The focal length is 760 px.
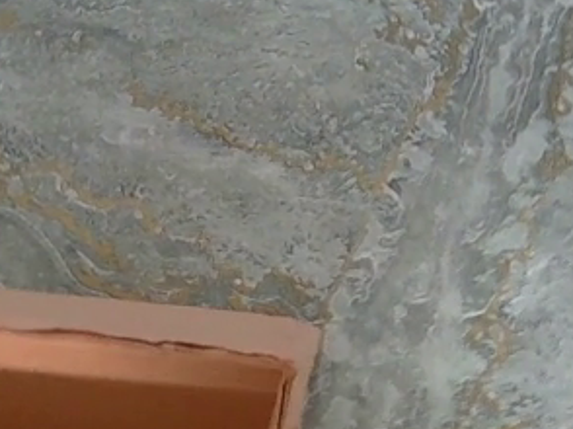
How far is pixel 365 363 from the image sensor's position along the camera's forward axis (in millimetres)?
196

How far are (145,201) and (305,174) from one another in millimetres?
44

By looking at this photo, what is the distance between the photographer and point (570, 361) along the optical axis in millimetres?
192

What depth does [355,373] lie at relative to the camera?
0.195 metres

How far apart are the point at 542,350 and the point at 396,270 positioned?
0.040 m

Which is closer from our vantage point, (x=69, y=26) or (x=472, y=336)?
(x=472, y=336)

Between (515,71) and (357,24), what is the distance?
0.042 meters

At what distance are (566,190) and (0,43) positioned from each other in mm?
159

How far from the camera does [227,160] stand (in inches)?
8.10

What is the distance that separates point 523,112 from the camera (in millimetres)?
201

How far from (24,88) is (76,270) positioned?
0.182 feet

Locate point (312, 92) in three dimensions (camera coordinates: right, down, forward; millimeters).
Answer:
(7, -32, 206)

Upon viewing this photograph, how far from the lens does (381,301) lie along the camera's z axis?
0.647ft

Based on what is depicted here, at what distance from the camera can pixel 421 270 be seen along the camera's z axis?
198 mm

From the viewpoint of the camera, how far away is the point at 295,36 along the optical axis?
209 millimetres

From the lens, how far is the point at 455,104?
20.3cm

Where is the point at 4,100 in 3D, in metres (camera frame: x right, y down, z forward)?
(-0.082, -0.033, 0.214)

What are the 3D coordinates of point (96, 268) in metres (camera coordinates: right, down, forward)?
(-0.052, 0.015, 0.205)
